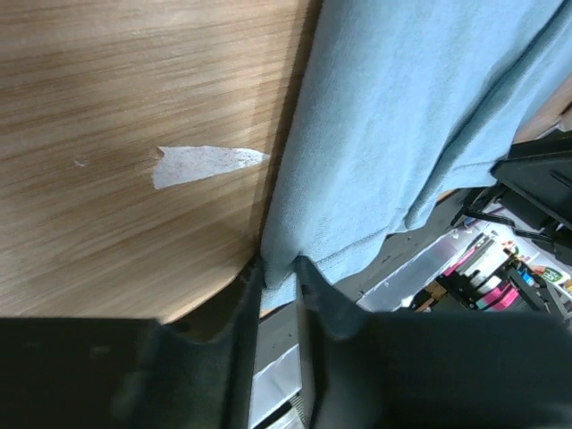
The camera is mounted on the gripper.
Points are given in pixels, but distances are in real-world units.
(1) How long would a straight line from the point at (x=500, y=18) to the point at (x=307, y=12) be?
Solution: about 8.7cm
(2) please estimate depth for the point at (x=386, y=27)
Solution: about 7.9cm
(3) What's the camera depth reading for the point at (x=490, y=105)?
Solution: about 16.5cm
(4) Give an estimate of the distance between the point at (x=264, y=148) and the point at (x=490, y=105).
Solution: about 12.6cm
(5) How far off is the point at (x=307, y=12) from whoever took this picture?
Solution: about 7.6cm
